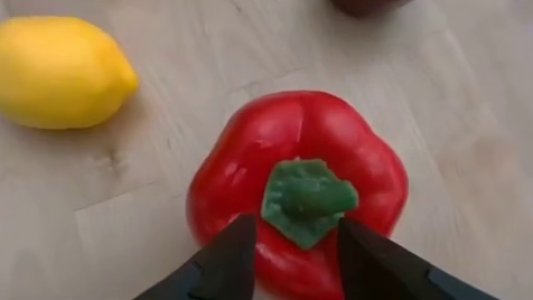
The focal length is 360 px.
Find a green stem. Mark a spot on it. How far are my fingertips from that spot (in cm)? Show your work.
Where the fingertips would meet: pixel (301, 229), depth ~ 10.9 cm
Green stem: pixel (306, 197), depth ~ 11.1 cm
Forward = object depth - fingertip depth = 11.1 - 10.9 = 0.2 cm
Right of the fingertips ~ 0.2 cm
Down from the fingertips ~ -0.9 cm
Total distance = sqrt(forward**2 + right**2 + down**2) = sqrt(0.2**2 + 0.2**2 + (-0.9)**2) = 0.9 cm
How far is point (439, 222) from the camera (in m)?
0.19
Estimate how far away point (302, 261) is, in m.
0.11
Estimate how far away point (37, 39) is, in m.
0.14
